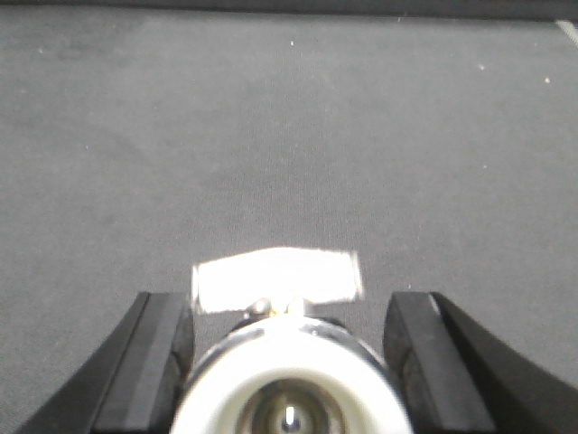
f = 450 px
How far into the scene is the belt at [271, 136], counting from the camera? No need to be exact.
56 cm
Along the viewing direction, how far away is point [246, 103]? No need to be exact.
61 cm
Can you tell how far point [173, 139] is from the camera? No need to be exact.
55 cm
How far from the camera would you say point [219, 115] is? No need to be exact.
59 cm
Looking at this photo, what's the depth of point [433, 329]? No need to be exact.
9 cm
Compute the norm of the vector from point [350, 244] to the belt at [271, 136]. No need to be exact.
20 cm
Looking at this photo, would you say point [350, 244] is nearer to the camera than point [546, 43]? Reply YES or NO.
YES
